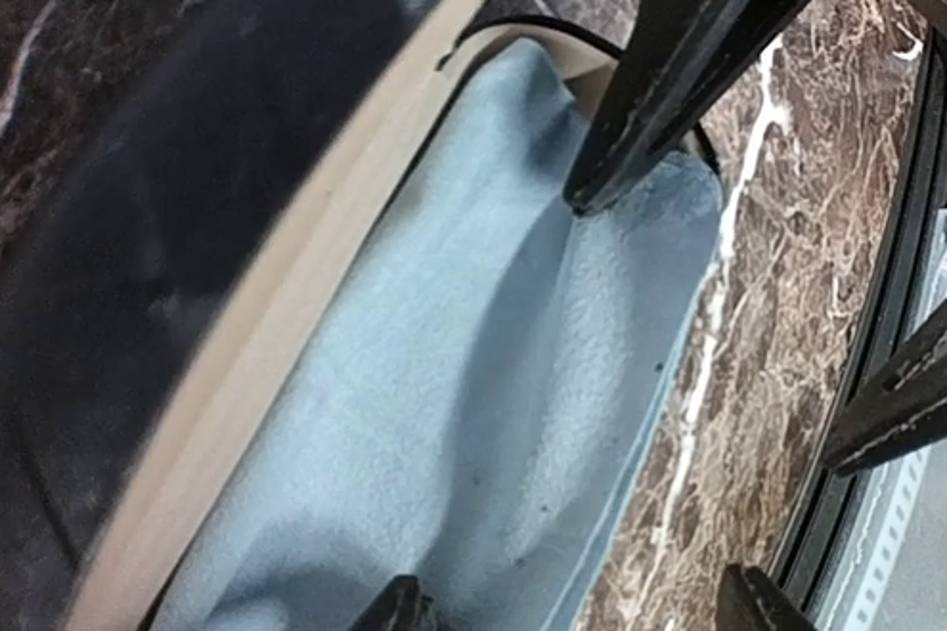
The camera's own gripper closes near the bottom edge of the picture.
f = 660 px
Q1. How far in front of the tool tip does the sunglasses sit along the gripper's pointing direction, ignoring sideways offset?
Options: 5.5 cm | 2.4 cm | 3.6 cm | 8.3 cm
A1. 8.3 cm

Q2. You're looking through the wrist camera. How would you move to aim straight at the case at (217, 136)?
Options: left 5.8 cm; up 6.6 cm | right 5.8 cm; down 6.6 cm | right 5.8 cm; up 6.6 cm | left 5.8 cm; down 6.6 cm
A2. left 5.8 cm; up 6.6 cm

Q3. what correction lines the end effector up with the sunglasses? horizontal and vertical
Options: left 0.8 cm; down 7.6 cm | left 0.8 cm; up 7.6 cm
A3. left 0.8 cm; up 7.6 cm

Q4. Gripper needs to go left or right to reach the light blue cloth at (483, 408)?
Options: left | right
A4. left

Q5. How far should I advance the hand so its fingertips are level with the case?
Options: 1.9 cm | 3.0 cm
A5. 3.0 cm

